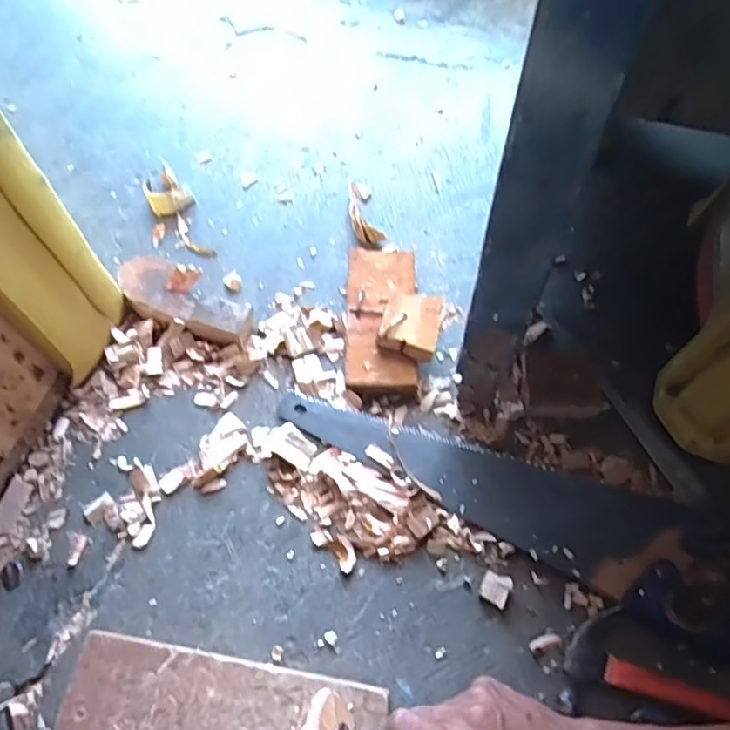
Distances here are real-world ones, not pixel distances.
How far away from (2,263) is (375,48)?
0.653 metres

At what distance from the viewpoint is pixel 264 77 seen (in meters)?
0.869

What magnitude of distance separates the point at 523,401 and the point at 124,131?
669 mm

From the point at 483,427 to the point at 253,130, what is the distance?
527 millimetres

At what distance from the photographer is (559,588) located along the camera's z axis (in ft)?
1.808

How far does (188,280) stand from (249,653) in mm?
403

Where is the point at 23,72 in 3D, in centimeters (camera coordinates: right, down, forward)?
(-52.5, -44.9, 89.9)

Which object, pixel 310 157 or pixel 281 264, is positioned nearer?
pixel 281 264

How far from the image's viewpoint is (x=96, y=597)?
0.560 meters

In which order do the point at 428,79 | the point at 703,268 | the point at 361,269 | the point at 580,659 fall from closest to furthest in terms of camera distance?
the point at 580,659 → the point at 703,268 → the point at 361,269 → the point at 428,79

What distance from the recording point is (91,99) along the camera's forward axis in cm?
86.5

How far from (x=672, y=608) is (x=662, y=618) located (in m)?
0.014

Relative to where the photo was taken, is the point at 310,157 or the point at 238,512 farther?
the point at 310,157

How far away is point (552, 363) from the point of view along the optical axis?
0.631 metres

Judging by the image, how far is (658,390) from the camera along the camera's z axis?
2.043 ft

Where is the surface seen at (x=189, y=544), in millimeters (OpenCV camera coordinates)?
(-174, 178, 580)

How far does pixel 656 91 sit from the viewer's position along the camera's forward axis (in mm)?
726

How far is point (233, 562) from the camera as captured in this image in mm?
573

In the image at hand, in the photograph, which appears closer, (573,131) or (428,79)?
(573,131)

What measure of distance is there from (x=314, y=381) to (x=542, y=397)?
0.242 metres

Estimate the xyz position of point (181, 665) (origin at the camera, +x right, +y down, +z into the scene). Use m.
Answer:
(-0.160, 0.262, 0.510)

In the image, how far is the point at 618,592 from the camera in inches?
20.94

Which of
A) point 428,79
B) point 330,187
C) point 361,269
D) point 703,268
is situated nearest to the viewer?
point 703,268
